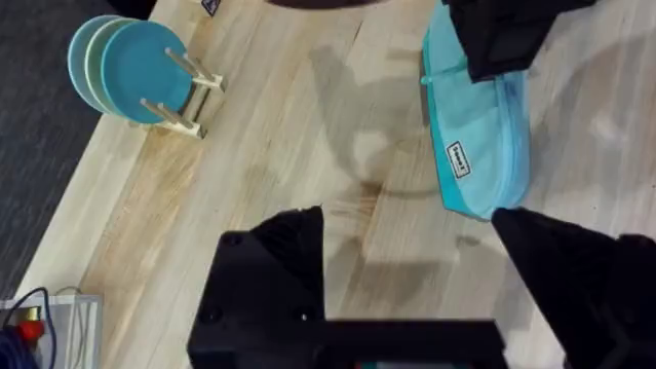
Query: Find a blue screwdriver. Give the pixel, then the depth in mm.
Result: Not in the image
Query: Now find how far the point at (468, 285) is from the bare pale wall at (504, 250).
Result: Can't see any bare pale wall
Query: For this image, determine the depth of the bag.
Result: Approximately 331 mm
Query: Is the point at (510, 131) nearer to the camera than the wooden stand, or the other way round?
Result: The point at (510, 131)
